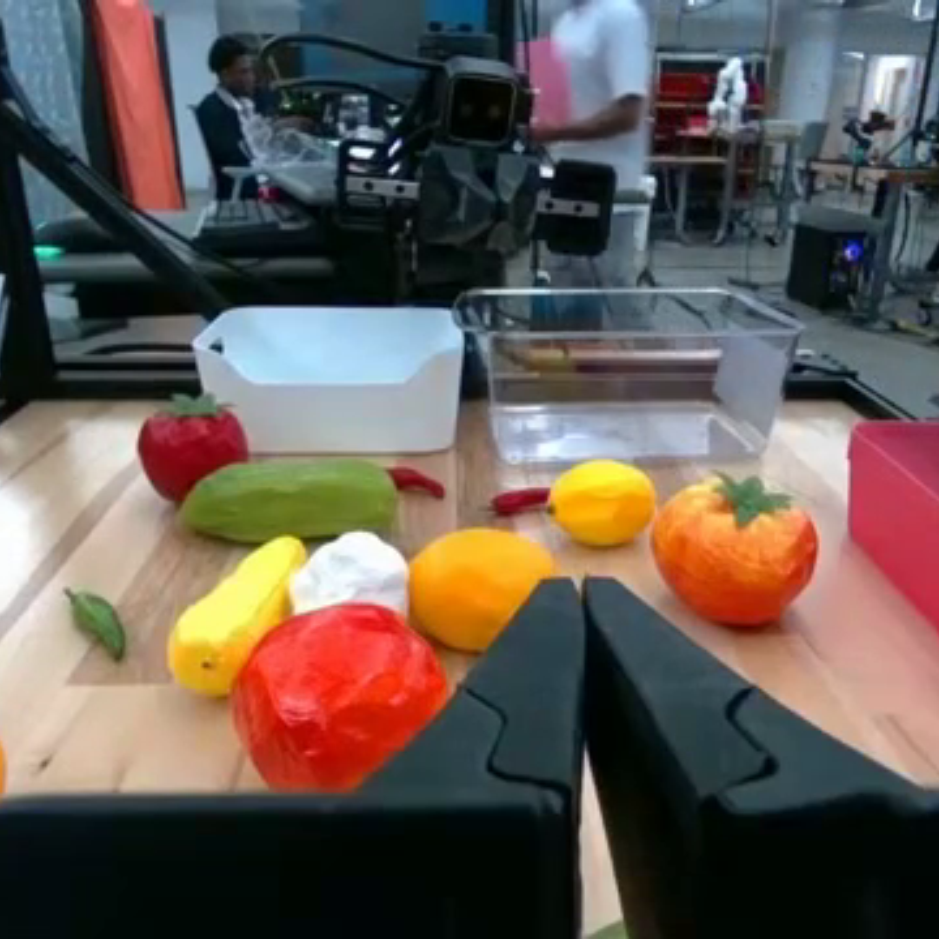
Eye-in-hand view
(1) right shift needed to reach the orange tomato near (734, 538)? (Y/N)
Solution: Y
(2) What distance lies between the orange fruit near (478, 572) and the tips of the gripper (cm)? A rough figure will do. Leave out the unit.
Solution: 28
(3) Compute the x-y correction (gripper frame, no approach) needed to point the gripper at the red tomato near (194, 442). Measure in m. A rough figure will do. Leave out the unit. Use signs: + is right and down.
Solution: [-0.20, 0.10]
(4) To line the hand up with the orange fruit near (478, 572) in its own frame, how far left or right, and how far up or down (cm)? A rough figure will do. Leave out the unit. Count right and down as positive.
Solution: [-2, 12]
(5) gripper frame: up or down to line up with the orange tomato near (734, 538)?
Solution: down
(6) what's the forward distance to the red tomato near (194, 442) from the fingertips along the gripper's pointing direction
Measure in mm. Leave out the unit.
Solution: 385
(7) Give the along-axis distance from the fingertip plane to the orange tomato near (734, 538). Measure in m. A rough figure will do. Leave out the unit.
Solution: 0.27
